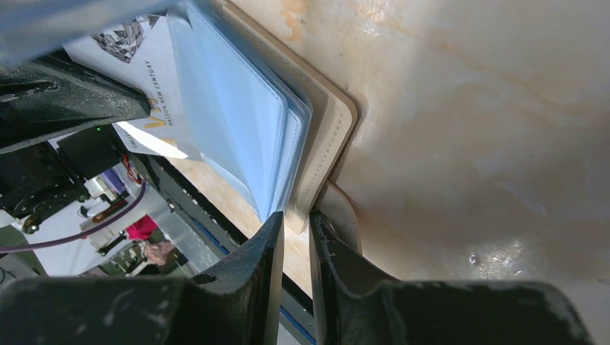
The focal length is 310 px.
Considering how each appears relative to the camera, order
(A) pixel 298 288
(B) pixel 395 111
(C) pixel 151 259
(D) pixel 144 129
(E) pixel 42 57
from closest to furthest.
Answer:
(B) pixel 395 111 → (E) pixel 42 57 → (D) pixel 144 129 → (A) pixel 298 288 → (C) pixel 151 259

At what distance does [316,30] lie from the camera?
8.3 cm

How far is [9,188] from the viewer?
34.3cm

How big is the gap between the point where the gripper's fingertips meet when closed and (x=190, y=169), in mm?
157

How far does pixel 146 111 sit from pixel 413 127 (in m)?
0.126

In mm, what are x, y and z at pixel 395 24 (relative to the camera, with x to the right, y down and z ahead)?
(20, -33, 67)

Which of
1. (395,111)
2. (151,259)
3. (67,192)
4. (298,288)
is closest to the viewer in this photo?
(395,111)

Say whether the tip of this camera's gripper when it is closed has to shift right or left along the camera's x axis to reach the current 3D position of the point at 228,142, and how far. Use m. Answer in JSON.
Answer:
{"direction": "left", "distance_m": 0.030}

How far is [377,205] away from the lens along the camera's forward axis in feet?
0.361

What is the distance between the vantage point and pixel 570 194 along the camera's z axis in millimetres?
62

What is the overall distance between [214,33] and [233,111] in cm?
2.9

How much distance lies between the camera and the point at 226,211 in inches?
10.60

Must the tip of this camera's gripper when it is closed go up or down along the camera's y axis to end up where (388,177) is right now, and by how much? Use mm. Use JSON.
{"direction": "up", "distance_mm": 20}

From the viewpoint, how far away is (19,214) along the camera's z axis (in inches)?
14.02

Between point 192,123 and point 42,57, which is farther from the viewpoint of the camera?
point 192,123

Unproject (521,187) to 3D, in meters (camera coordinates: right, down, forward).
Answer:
(0.048, 0.003, 0.069)

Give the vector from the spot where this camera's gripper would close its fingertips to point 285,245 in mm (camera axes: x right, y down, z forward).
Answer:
(-9, 27, 60)

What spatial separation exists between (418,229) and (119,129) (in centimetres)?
16.0

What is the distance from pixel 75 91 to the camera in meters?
0.134

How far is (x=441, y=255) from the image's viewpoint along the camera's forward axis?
10.1cm

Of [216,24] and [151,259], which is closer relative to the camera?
[216,24]

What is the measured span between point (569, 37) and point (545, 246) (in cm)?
4.8

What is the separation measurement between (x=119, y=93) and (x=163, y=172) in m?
0.246

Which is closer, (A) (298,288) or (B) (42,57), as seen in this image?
(B) (42,57)

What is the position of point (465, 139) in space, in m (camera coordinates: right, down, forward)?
(0.037, -0.008, 0.072)

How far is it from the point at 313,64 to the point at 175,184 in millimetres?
302

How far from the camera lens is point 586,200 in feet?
0.199
